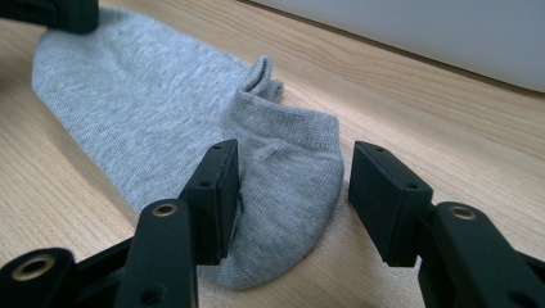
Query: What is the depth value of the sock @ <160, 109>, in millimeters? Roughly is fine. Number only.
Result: 121
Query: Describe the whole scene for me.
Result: A grey sock lies on a light wood-grain surface, with black gripper parts reaching in from the bottom of the view. Another dark part touches the sock at the upper left, and a plain pale surface fills the upper right corner.
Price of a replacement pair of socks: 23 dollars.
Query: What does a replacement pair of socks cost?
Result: A replacement pair of socks costs 23 dollars.
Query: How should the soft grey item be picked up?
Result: Pinch a fold of the fabric gently but firmly and lift slowly so it doesn't slip or snag.
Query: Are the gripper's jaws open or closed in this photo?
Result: The jaws are open.
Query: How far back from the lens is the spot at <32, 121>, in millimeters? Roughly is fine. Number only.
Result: 143
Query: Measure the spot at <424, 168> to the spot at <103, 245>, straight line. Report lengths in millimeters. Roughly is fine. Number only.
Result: 129
